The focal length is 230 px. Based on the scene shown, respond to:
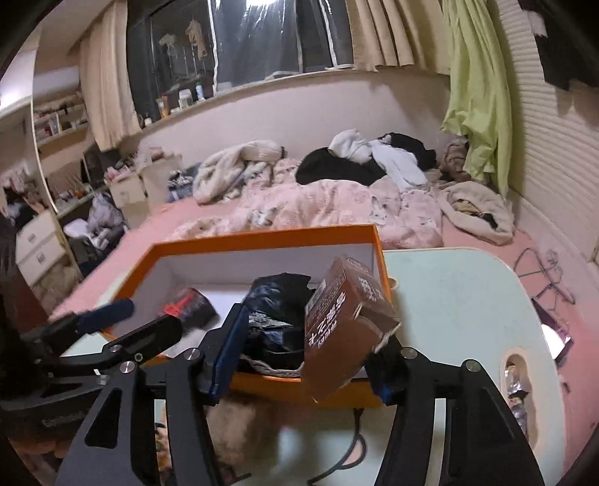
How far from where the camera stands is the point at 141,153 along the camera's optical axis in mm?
1116

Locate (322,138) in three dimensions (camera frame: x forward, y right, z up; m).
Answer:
(1.159, 0.134, 0.618)

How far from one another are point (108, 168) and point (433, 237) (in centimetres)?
201.7

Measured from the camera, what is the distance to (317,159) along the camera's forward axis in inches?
38.48

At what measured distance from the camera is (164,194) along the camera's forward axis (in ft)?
4.216

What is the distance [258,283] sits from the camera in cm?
15.0

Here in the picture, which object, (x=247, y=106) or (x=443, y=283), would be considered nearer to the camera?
(x=443, y=283)

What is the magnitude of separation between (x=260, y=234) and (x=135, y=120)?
192.3 centimetres

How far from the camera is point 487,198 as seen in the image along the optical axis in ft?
1.893

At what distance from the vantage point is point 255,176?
1099 millimetres

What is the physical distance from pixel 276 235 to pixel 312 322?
0.121 metres

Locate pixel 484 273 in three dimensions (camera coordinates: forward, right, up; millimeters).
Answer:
(186, 199, -24)

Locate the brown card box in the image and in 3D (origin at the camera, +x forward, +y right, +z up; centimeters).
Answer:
(344, 329), at (7.0, 1.5, -2.5)

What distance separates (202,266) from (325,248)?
0.459ft

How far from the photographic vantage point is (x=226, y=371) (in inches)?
2.95

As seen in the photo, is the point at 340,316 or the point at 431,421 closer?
the point at 431,421

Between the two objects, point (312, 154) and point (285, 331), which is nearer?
point (285, 331)

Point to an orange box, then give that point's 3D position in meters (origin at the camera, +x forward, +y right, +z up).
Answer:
[262, 239], at (0.210, -0.032, 0.010)

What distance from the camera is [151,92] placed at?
1.222 metres
